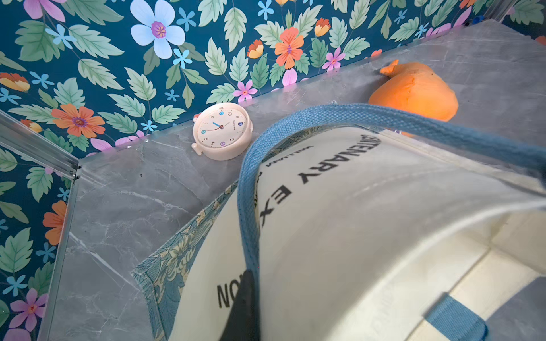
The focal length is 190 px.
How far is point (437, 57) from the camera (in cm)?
47.7
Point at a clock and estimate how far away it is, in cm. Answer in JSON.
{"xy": [222, 126], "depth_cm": 41.6}
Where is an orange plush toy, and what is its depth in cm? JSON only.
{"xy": [416, 91], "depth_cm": 30.9}
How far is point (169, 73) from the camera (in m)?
0.404
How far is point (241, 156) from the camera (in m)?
0.412
